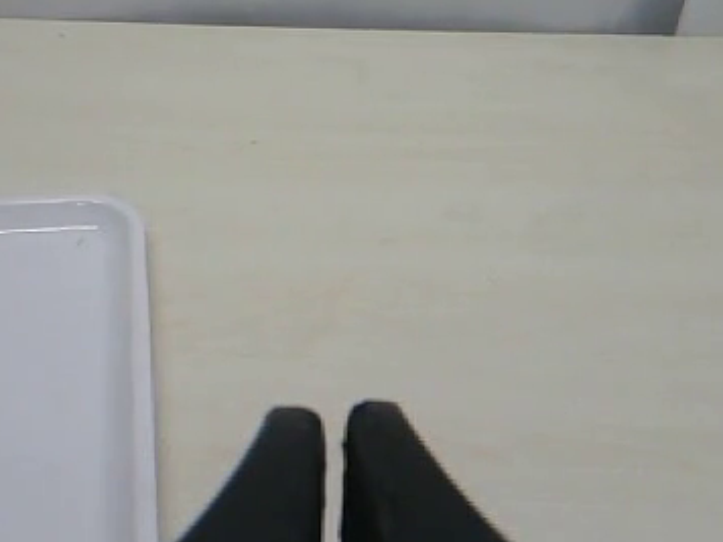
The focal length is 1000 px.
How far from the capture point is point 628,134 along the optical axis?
592 millimetres

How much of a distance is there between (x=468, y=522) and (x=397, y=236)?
0.407 meters

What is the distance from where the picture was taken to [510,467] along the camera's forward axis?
14.90 inches

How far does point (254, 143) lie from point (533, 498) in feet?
0.903

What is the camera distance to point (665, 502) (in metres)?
0.372

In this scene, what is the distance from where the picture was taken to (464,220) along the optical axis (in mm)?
509

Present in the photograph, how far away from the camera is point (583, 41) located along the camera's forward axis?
0.702 m

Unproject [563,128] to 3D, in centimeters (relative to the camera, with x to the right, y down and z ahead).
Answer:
(11.8, -8.4, 59.4)

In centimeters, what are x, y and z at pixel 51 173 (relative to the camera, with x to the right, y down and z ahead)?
(-16.4, -5.2, 52.0)

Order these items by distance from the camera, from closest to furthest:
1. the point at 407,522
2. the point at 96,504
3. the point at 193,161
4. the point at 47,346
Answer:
the point at 407,522 < the point at 96,504 < the point at 47,346 < the point at 193,161

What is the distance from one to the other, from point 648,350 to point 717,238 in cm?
10.4

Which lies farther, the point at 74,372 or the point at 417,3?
the point at 417,3

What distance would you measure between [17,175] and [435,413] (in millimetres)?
263

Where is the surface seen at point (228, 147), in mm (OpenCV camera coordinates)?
(-74, -69, 554)

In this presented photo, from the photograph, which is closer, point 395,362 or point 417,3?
point 395,362

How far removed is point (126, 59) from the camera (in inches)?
25.11

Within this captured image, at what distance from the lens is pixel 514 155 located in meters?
0.567

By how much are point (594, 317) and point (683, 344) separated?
0.038m

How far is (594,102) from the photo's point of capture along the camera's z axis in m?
0.624

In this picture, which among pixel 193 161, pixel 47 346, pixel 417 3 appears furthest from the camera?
pixel 417 3

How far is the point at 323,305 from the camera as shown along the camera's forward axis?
1.464 feet

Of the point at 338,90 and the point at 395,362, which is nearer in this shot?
the point at 395,362
